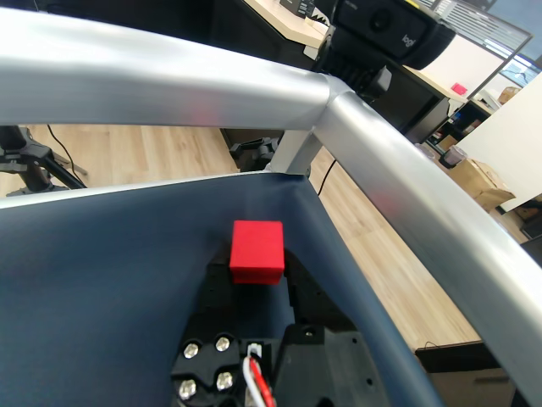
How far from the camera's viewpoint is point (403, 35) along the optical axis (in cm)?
10.4

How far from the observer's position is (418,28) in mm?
99

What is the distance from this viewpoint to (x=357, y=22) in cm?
10.8

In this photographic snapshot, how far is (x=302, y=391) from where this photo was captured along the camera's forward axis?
63 millimetres

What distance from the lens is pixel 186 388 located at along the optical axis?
6.7 cm

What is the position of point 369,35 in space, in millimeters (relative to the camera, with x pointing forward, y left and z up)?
(111, -56, 91)

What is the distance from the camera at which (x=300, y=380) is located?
65 mm

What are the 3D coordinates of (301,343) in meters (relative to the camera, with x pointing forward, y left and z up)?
(0.074, -0.013, -0.050)

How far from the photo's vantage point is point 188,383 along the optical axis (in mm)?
68

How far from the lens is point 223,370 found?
71 mm

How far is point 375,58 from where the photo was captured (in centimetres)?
12.4

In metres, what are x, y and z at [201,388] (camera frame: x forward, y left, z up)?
(0.068, 0.021, -0.061)
